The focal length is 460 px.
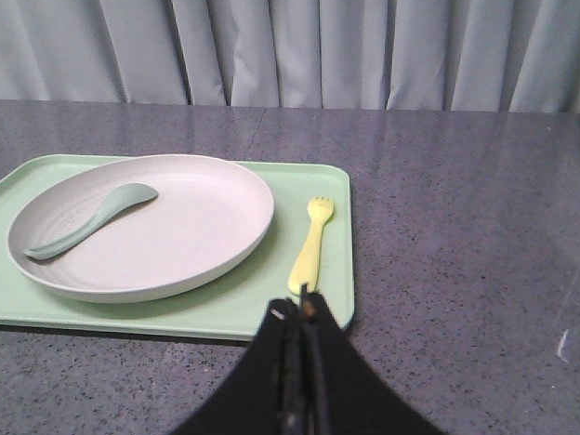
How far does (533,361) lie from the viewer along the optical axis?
1.005 ft

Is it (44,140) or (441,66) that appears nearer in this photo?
(44,140)

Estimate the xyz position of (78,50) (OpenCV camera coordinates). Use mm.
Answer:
(-340, -269, 736)

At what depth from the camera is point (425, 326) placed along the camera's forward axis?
0.332 meters

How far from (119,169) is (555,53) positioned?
0.620 metres

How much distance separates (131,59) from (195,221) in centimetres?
41.8

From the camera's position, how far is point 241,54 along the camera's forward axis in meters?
0.719

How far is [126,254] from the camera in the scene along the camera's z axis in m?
0.399

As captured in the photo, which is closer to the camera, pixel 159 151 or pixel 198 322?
pixel 198 322

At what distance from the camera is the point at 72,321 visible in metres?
0.328

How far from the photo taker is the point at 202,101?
0.764 meters

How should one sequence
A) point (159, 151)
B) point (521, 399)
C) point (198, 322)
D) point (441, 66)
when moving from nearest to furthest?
point (521, 399) < point (198, 322) < point (159, 151) < point (441, 66)

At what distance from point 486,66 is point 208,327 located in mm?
588

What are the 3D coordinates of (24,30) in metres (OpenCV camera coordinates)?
(-0.423, -0.299, 0.728)

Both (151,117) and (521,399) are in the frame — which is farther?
(151,117)

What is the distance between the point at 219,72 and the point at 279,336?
714 millimetres

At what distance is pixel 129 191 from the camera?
1.520 ft

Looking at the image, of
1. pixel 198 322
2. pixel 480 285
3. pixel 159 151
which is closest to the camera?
pixel 198 322

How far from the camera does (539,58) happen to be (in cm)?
66.7

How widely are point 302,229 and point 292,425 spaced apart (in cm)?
36.3

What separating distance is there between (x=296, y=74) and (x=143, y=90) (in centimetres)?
25.7

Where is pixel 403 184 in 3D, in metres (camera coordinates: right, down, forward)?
(0.128, -0.037, 0.515)

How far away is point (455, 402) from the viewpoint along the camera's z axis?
280mm
